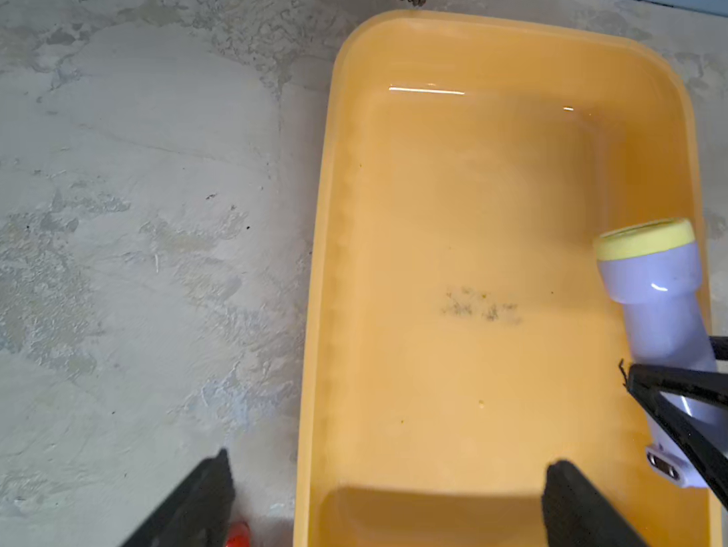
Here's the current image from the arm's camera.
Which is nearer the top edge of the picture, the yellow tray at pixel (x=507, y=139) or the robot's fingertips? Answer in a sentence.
The yellow tray at pixel (x=507, y=139) is closer to the top edge than the robot's fingertips.
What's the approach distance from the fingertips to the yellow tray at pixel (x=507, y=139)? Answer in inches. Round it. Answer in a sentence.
For the fingertips to be even with the yellow tray, the arm must advance 11 inches.
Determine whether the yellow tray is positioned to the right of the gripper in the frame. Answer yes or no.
yes
